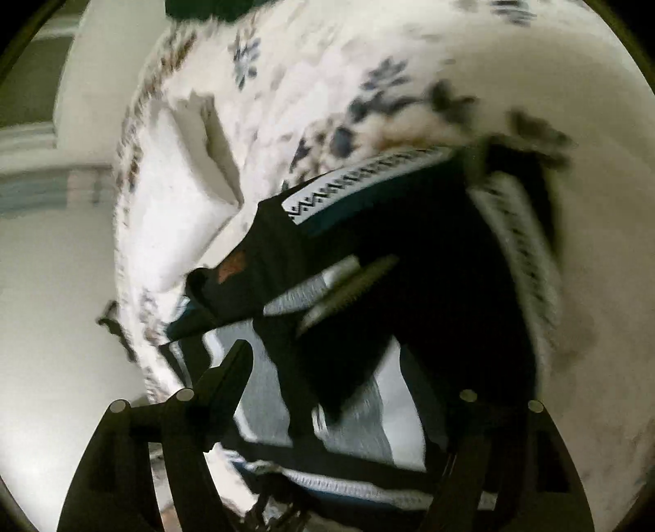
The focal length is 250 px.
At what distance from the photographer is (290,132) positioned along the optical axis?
0.189 m

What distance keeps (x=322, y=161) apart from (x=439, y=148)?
8.7 centimetres

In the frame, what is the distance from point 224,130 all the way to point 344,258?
214 mm

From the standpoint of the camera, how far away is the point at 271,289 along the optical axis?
0.189 m

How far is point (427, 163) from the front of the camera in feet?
0.418

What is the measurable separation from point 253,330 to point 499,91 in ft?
0.854

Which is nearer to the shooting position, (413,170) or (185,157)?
(413,170)

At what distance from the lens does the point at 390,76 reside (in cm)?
14.1

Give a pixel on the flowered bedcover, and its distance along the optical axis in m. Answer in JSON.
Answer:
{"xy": [368, 82], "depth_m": 0.150}

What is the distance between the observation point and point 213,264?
0.263 metres

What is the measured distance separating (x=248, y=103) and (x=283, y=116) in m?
0.063

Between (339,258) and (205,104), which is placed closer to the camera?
(339,258)

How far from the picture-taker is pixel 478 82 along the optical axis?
11.1 centimetres

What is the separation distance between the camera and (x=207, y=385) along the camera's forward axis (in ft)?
0.251

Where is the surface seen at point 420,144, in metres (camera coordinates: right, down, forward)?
(0.054, -0.083, 0.141)

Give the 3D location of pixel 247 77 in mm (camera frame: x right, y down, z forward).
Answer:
(-100, -221, 209)

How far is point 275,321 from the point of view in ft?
0.620
